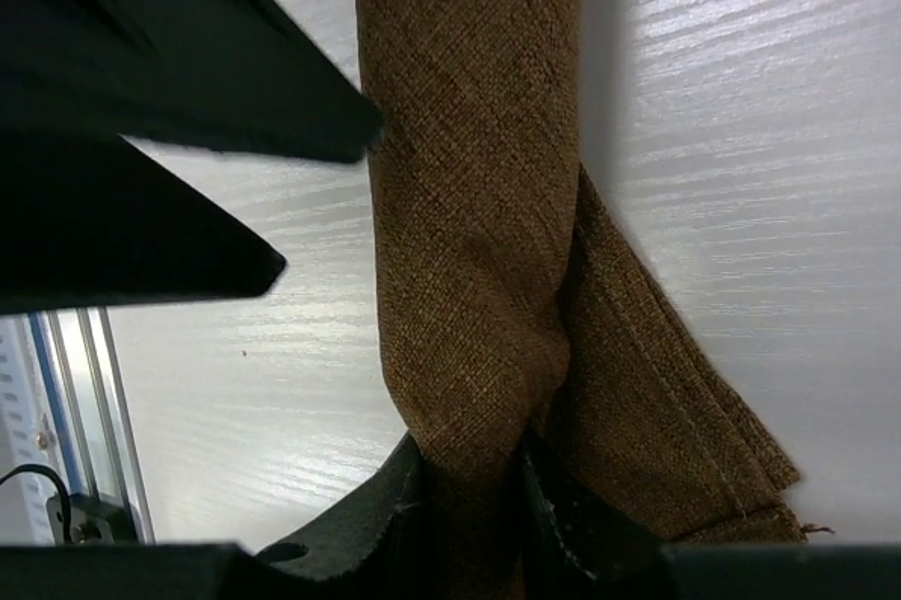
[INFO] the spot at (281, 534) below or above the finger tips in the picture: below
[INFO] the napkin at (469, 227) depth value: 4 in
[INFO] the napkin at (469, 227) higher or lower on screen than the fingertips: higher
